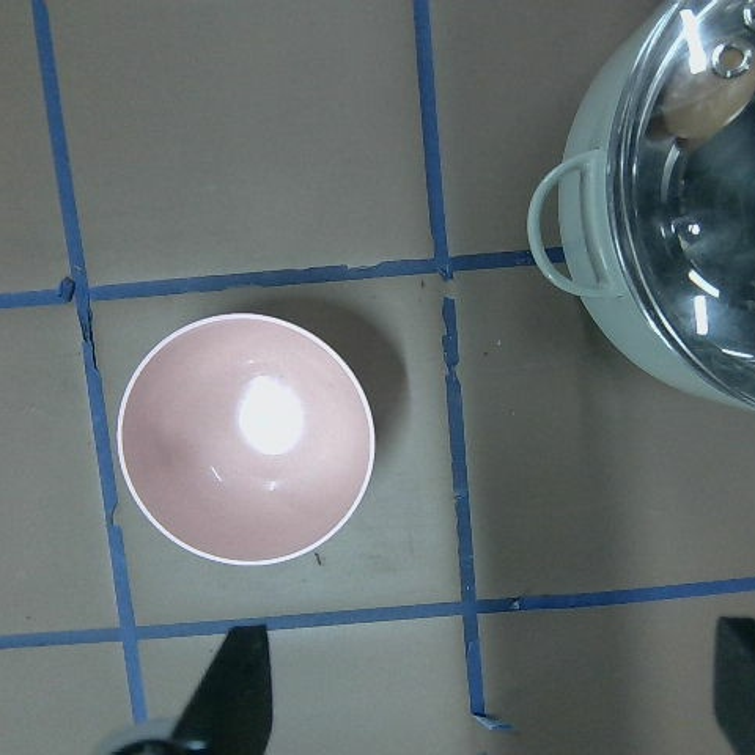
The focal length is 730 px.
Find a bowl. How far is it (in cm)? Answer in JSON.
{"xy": [246, 423], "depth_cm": 48.0}
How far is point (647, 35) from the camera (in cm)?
33.5
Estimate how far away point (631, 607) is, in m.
0.507
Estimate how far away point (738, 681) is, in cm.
13.5
